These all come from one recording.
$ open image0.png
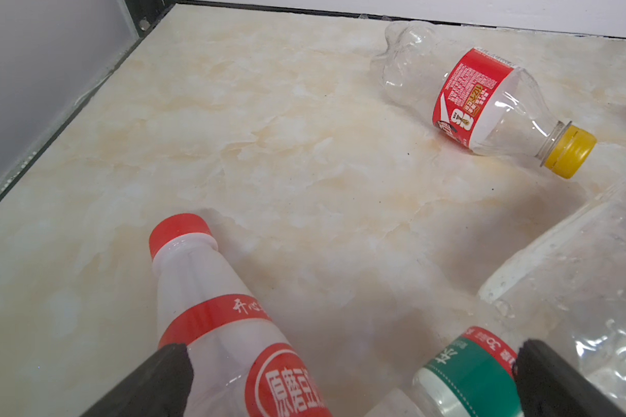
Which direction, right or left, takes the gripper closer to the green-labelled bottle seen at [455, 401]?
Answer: right
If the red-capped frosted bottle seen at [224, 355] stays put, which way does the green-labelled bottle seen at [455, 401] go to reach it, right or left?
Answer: left
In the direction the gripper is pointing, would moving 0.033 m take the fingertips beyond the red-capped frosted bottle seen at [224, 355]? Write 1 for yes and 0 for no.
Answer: 1
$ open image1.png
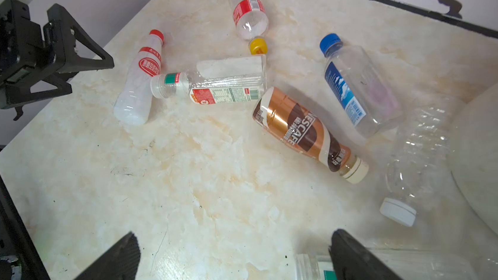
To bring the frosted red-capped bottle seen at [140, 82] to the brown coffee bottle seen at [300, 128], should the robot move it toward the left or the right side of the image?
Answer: right
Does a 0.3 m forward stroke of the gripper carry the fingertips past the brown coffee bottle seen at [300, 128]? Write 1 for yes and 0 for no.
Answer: 1
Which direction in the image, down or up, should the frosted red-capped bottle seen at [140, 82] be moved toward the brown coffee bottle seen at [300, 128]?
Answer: down
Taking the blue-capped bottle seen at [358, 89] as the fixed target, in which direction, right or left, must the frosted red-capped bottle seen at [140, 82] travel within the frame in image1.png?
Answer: right
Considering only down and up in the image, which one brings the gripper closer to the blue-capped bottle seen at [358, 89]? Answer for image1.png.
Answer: up
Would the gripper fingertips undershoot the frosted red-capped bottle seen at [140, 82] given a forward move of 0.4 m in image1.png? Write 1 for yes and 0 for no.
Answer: 0
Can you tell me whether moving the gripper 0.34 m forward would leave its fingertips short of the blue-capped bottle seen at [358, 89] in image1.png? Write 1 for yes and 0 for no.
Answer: 0
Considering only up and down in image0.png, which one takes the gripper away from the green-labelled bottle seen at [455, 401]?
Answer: up
